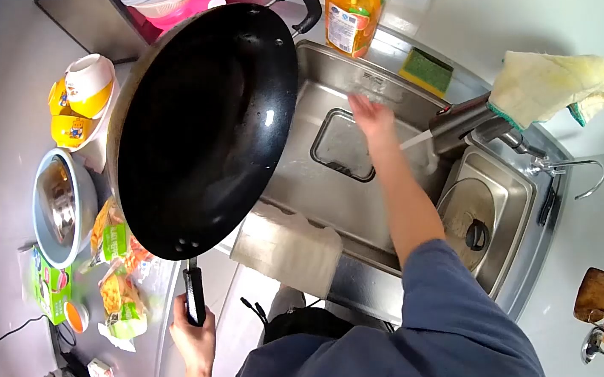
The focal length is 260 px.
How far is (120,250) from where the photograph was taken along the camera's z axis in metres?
0.455

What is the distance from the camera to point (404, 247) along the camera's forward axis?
1.183ft

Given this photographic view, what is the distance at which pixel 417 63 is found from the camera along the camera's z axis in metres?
0.496

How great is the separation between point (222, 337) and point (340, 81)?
1595mm

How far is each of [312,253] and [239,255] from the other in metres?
0.158

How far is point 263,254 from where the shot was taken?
1.740 ft

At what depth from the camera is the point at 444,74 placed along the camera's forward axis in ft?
1.595

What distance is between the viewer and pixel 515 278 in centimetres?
48.4

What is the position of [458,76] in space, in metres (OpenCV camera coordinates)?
(0.346, -0.266, 0.480)

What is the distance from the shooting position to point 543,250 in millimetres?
455

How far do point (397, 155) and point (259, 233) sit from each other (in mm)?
313

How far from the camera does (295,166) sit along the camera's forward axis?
0.723 metres

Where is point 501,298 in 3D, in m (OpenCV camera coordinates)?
(0.514, 0.279, 0.486)

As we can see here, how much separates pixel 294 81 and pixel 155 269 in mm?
534

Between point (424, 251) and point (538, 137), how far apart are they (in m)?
0.547

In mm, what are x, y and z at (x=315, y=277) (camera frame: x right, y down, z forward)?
(27, 184, 522)

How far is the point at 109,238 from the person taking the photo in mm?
446
